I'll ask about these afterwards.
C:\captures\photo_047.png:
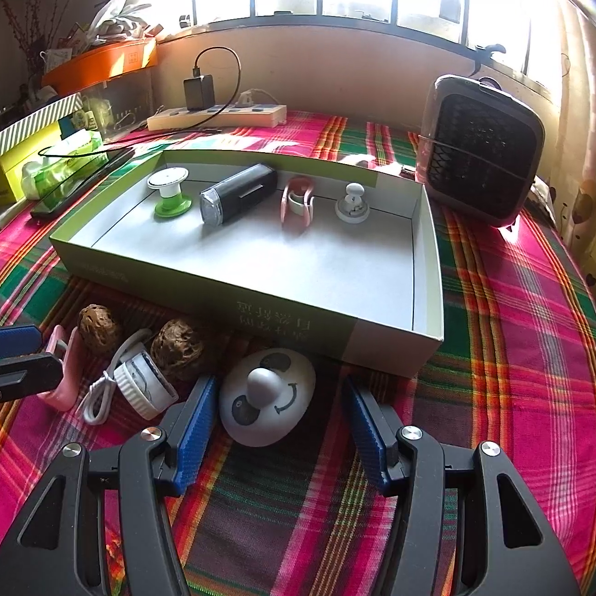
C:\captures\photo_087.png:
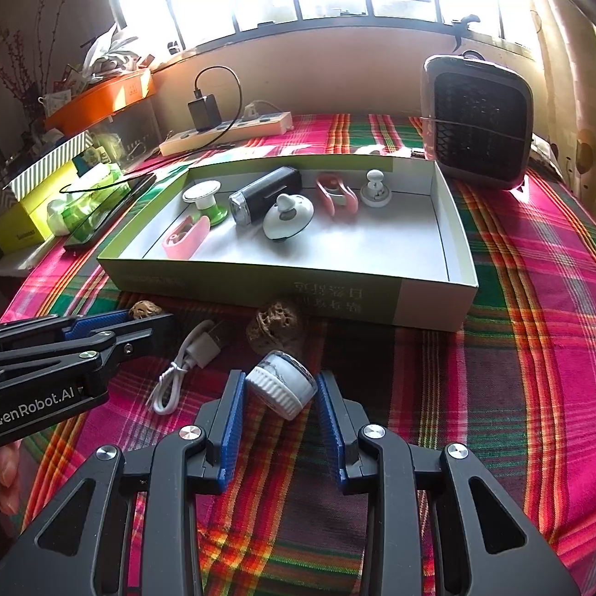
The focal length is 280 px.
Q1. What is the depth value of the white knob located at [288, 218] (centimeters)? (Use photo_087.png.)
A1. 18.4 centimetres

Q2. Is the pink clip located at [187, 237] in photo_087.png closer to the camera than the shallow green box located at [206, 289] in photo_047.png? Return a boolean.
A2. False

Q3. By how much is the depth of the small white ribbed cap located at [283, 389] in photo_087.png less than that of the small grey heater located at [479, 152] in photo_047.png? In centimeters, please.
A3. 6.1 centimetres

